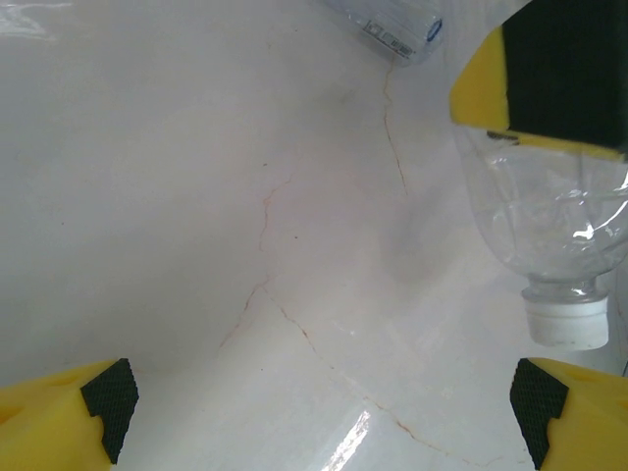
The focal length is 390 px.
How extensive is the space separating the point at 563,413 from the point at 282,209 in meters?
0.171

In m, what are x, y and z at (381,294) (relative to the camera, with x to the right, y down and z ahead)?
(0.040, 0.036, 0.231)

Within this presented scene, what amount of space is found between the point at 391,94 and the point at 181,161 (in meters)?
0.170

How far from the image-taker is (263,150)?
23.1 centimetres

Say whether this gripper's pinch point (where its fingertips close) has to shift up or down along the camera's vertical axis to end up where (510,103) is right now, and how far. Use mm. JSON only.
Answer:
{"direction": "up", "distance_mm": 82}

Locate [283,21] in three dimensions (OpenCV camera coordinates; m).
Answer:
(-0.022, -0.152, 0.273)

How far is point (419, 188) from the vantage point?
0.272 meters

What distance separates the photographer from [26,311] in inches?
6.24

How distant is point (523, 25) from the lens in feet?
0.424

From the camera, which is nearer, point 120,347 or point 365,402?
point 120,347

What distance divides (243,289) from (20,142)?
4.95 inches

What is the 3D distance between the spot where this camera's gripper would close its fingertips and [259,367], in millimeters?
104

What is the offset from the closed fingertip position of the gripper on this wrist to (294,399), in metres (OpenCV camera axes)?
(-0.011, 0.047, 0.097)

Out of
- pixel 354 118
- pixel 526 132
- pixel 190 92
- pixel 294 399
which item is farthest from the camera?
pixel 354 118

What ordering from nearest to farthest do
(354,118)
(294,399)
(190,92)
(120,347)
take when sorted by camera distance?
(120,347)
(294,399)
(190,92)
(354,118)

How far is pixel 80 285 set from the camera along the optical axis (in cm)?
17.0

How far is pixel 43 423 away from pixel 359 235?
7.49 inches

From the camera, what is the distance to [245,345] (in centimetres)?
19.0

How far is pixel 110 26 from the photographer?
21.8 centimetres

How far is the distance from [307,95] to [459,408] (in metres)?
0.219

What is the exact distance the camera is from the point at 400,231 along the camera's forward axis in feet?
0.831

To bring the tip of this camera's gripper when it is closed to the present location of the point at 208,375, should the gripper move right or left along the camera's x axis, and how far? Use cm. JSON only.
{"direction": "left", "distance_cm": 5.1}

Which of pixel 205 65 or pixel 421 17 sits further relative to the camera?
pixel 421 17

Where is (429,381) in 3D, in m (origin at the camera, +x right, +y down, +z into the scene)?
(0.067, 0.085, 0.224)

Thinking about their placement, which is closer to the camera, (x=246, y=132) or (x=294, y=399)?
(x=294, y=399)

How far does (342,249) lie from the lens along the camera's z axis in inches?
9.08

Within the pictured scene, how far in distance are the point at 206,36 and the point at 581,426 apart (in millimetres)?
263
